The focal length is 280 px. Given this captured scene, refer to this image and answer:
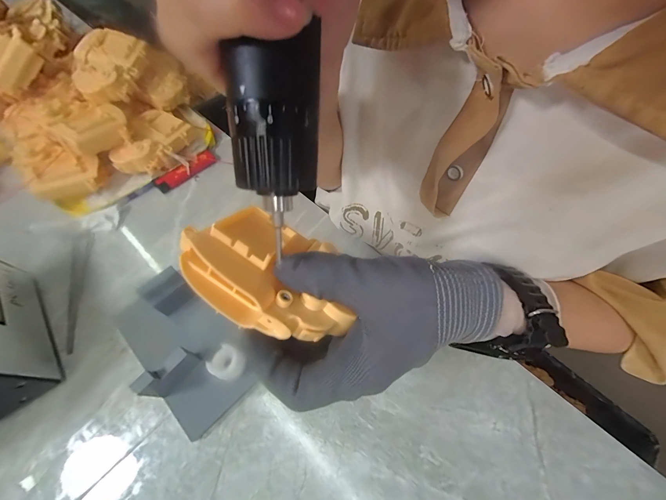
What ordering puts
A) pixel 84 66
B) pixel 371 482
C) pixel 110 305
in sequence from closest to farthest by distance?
pixel 371 482 < pixel 110 305 < pixel 84 66

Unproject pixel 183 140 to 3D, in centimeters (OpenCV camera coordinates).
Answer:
(-18.9, -14.0, 35.6)

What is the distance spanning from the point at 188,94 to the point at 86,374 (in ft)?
1.163

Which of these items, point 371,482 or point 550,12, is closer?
point 550,12

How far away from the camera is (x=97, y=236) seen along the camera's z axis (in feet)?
1.018

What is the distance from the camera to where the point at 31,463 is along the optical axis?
21.6cm

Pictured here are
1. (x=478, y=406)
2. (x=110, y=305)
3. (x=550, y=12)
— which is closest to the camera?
(x=550, y=12)

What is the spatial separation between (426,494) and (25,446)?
0.317 m

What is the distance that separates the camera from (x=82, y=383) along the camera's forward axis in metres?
0.244

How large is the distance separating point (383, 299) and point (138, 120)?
0.397 meters

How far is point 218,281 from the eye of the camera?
0.480 feet

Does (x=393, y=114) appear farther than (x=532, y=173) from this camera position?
Yes

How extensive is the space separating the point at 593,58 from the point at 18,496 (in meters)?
0.435

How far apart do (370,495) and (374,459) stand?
0.023m

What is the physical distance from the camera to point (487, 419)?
0.242 m

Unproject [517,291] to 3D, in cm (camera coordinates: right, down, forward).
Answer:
(10.6, 2.4, 16.1)

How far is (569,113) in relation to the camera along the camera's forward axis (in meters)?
0.134

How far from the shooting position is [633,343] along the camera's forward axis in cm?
19.8

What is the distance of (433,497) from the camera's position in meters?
0.215

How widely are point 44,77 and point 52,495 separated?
42.1cm

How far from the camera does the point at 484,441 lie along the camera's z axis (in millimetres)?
235

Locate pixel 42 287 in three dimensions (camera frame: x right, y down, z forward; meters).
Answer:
(-0.293, 0.038, 0.283)

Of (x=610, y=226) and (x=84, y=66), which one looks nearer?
(x=610, y=226)
